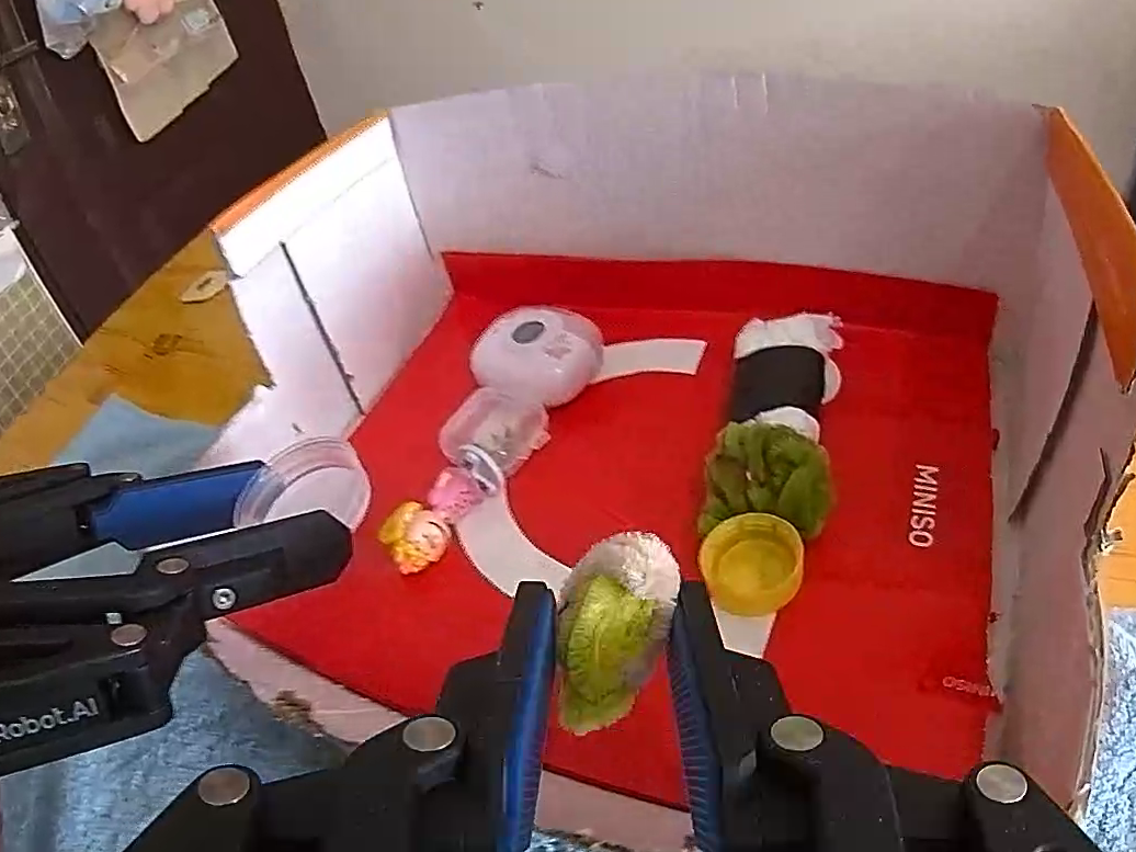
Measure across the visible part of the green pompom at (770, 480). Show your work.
True size ≈ 3.9 cm
Edges: (705, 478), (831, 482)
Apparent size = sqrt((831 - 705)^2 + (482 - 478)^2) = 126 px
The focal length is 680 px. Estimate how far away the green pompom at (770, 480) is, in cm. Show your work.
Distance from the camera = focal length * true size / apparent size = 680 * 3.9 / 126 = 21.0 cm
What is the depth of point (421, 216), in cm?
31.1
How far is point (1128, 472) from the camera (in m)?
0.114
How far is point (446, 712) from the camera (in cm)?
8.3
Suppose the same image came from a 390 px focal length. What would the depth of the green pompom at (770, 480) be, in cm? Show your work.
Distance from the camera = focal length * true size / apparent size = 390 * 3.9 / 126 = 12.1 cm
